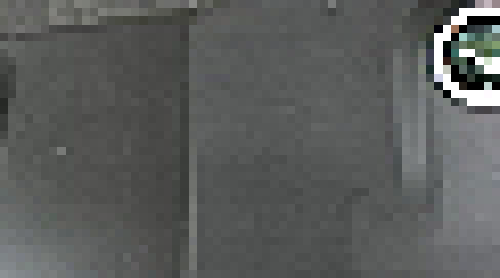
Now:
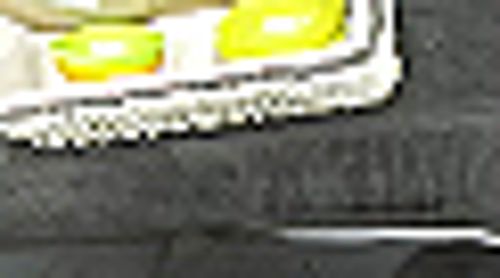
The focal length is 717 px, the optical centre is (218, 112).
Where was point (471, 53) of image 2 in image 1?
out of view
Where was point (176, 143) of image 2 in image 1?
out of view
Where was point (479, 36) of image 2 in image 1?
out of view
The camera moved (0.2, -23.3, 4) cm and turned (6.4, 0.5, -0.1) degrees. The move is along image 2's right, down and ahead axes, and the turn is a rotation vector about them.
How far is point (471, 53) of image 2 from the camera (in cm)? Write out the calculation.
Same point in image 1: out of view, so can't triangulate
Depth ≈ 67.0 cm
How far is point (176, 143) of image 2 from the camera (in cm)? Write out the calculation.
Same point in image 1: out of view, so can't triangulate
Depth ≈ 74.4 cm
